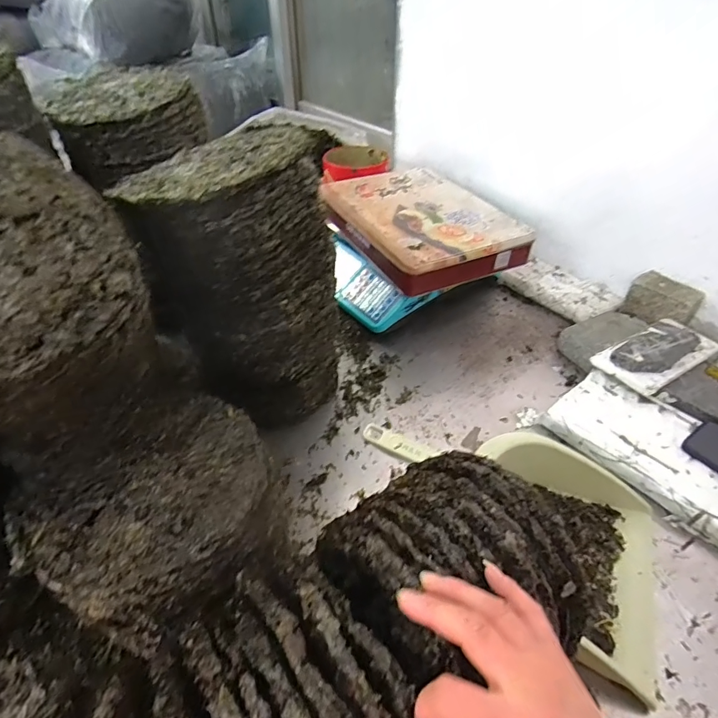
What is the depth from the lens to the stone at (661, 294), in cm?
78.2
